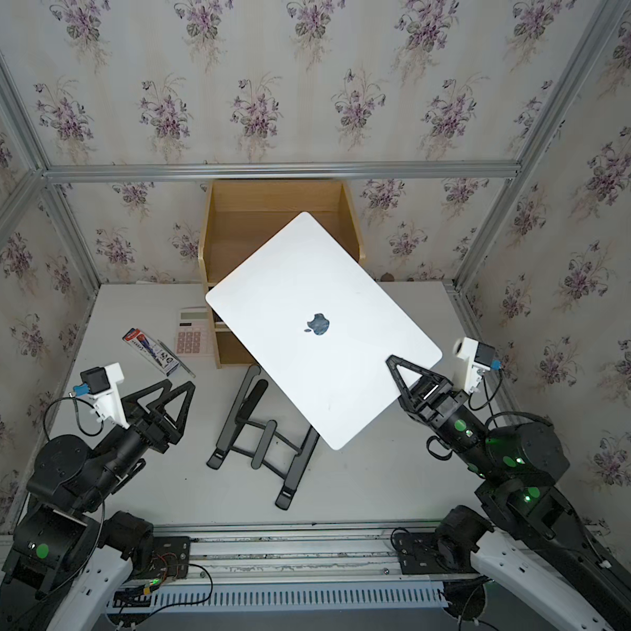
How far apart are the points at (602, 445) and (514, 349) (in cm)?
31.4
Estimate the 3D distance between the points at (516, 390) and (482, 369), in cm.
63.3
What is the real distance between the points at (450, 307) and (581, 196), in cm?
42.7
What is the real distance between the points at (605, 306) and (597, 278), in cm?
6.4
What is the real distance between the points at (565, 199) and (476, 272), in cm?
38.1
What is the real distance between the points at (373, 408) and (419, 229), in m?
0.783
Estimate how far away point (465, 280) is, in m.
1.241
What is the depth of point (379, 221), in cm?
111.7
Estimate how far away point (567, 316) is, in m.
0.879
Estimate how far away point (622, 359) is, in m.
0.744
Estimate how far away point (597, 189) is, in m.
0.796
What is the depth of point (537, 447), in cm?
45.0
